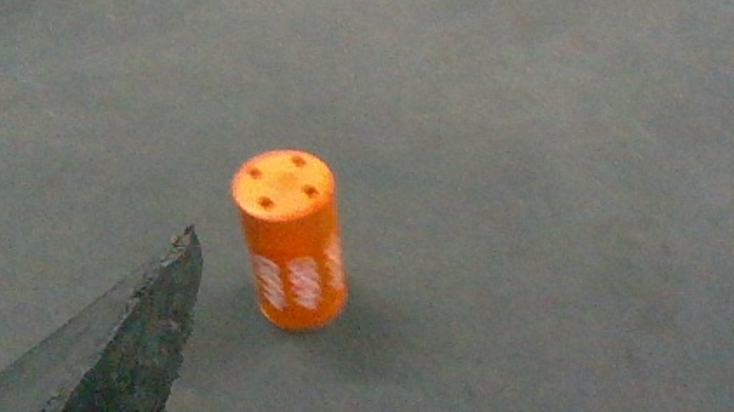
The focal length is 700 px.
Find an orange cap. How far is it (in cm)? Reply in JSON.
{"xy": [293, 240], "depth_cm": 31.0}
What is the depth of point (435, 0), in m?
0.67
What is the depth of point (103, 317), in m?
0.08
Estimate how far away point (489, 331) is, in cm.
34.6
